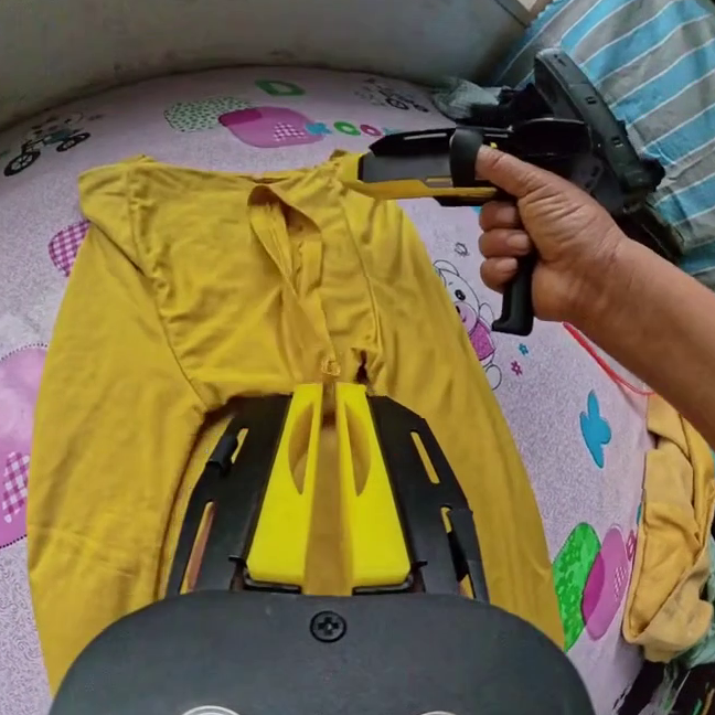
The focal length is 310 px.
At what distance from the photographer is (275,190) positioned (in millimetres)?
294

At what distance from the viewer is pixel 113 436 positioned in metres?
0.16

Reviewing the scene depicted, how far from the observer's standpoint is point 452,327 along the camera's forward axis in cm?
30.4

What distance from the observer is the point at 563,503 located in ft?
0.94

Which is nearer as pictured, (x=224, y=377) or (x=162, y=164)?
(x=224, y=377)

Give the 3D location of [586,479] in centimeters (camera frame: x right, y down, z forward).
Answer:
(29.8, 14.3, 31.8)

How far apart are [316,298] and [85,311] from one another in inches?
7.45

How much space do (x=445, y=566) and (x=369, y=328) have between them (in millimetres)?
222

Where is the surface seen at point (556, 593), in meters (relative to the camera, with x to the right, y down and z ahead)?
(0.228, 0.243, 0.236)

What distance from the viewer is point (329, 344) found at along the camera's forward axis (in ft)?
0.80

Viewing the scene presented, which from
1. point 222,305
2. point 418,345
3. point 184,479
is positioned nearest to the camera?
point 184,479

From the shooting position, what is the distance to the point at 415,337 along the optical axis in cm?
28.7

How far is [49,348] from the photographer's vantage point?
154 millimetres

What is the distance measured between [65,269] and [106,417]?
150mm

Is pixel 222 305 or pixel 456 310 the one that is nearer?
pixel 222 305

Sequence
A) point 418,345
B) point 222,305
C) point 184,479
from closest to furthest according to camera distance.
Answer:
point 184,479, point 222,305, point 418,345

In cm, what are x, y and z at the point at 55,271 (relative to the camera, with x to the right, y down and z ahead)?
(-25.9, -8.5, 18.4)

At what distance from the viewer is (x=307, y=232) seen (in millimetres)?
286

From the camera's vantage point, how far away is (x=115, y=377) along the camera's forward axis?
173 mm

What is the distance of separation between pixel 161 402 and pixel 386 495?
17.6 centimetres

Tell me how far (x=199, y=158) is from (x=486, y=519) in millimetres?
487

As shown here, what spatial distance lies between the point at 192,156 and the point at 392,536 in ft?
1.39
